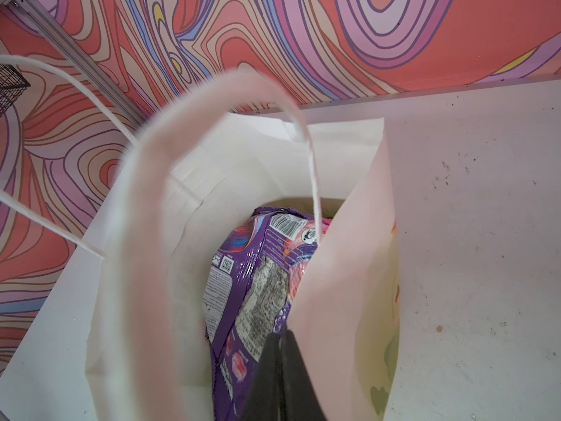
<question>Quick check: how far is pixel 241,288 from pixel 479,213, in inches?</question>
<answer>13.5 in.</answer>
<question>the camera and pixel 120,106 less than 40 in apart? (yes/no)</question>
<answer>Yes.</answer>
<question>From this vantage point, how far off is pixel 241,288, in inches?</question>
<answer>8.0 in.</answer>
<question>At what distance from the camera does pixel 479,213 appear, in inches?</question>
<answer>13.1 in.</answer>
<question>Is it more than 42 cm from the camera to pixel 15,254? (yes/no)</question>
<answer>Yes.</answer>
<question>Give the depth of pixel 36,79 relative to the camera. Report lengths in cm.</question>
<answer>56.4 cm.</answer>
